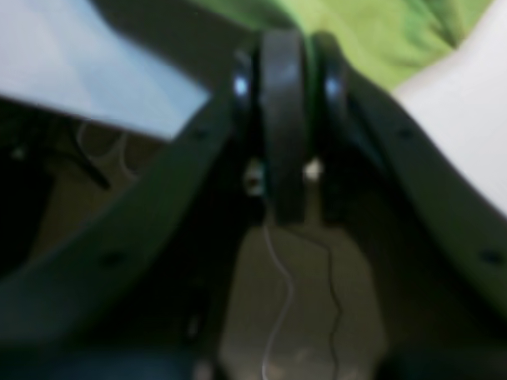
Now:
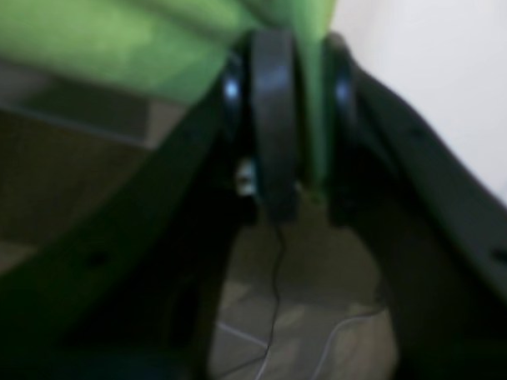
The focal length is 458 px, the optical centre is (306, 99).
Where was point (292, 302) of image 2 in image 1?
[349, 365]
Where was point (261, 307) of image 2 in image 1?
[321, 371]
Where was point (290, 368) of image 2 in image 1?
out of view
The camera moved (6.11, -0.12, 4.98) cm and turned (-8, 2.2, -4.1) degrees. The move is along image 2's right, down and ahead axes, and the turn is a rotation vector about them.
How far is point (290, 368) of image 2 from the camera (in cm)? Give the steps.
In image 1: out of view, so can't triangulate
Depth by eye ~ 122.1 cm
